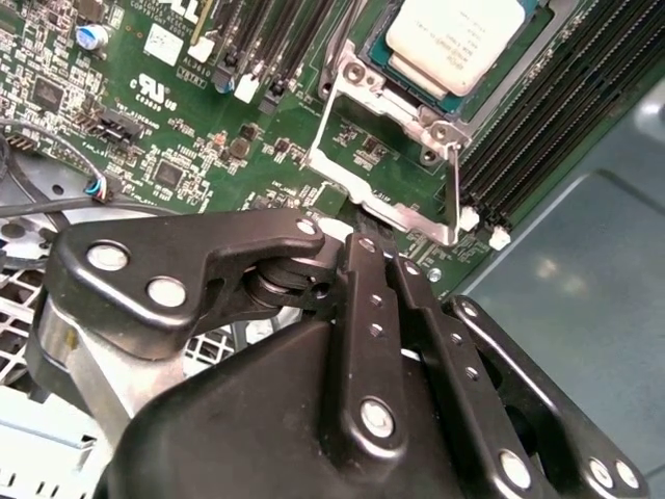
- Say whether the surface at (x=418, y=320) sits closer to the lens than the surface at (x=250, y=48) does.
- Yes.
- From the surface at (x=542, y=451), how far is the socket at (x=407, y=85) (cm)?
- About 14.0 cm.
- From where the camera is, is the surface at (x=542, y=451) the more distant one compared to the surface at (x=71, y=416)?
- No.
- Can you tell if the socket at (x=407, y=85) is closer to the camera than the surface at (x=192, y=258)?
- No.
